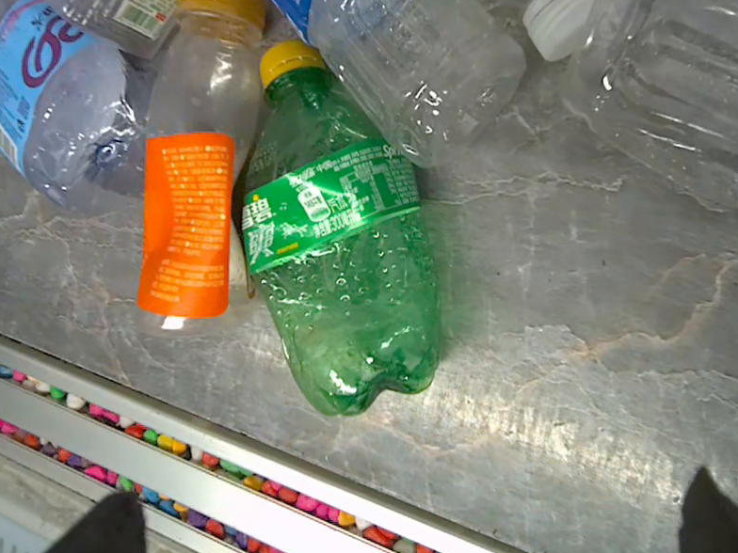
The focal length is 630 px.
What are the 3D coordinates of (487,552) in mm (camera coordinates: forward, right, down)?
(301, 54, 112)

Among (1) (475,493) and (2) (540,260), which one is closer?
(2) (540,260)

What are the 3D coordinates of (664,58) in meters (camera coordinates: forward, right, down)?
(0.198, 0.100, -0.069)

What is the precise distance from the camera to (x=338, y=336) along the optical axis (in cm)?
26.7

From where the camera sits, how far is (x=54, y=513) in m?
0.403

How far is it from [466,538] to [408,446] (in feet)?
0.148

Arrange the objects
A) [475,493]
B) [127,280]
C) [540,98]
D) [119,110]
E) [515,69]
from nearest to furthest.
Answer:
[515,69]
[540,98]
[475,493]
[119,110]
[127,280]

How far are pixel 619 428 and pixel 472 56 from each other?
0.156 m

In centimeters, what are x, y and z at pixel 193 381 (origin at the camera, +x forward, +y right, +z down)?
(35.6, -9.1, 4.9)

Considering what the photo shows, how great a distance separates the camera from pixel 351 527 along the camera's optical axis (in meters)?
0.333

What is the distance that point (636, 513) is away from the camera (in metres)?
0.269

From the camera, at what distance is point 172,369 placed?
1.182 feet

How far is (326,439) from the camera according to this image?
32.6cm

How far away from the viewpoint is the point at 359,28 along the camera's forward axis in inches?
9.16

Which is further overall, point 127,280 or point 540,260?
point 127,280

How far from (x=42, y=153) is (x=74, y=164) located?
1.7cm

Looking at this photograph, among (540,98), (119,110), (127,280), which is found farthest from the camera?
(127,280)

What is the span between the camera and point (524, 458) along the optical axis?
28.6 cm

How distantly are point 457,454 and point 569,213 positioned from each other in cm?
11.4

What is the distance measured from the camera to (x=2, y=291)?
410 millimetres

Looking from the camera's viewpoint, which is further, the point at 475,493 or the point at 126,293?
the point at 126,293

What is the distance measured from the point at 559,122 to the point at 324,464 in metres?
0.189
